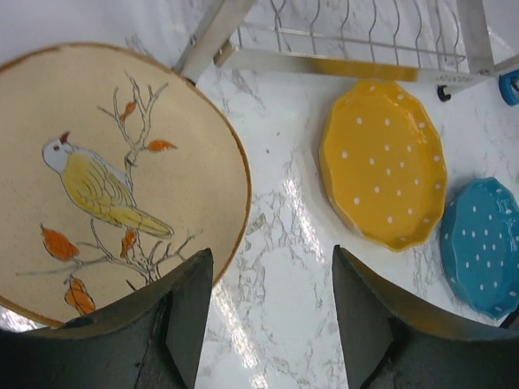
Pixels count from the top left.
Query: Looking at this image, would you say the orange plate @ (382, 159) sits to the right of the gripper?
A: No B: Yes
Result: B
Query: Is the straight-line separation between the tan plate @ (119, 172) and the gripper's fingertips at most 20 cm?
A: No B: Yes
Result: B
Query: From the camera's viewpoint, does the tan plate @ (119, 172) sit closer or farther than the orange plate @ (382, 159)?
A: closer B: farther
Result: A
